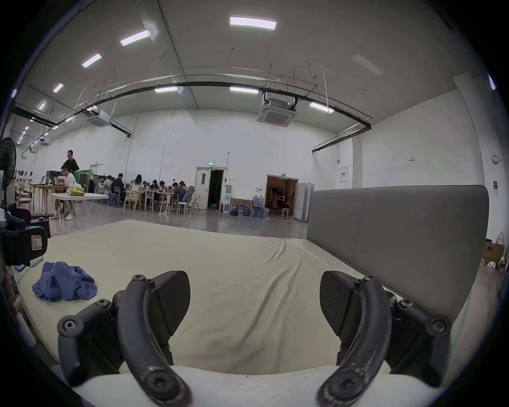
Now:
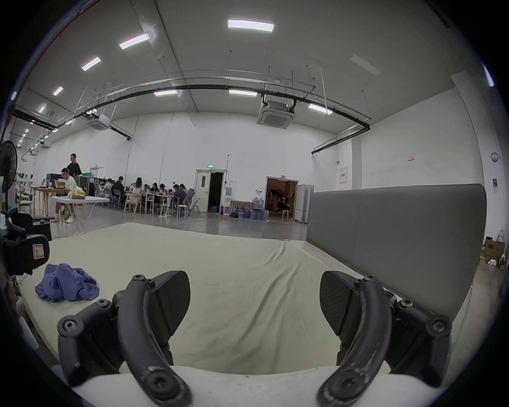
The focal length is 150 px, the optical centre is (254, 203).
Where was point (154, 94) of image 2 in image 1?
[155, 90]
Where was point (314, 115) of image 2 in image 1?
[315, 114]
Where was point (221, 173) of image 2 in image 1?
[221, 171]
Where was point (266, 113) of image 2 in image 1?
[267, 110]
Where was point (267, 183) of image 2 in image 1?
[267, 181]
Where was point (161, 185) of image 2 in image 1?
[161, 182]
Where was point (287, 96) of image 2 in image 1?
[288, 94]
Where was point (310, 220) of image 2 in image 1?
[310, 218]
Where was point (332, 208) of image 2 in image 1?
[334, 207]
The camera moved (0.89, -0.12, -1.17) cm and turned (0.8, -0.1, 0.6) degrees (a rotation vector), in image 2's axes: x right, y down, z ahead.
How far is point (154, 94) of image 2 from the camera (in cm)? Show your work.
Match in image 1: (155, 90)
Lens distortion: too large to triangulate
Depth by eye ≈ 470.7 cm
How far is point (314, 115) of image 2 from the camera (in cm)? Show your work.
Match in image 1: (315, 114)
Lens distortion: too large to triangulate
Depth by eye ≈ 629.8 cm
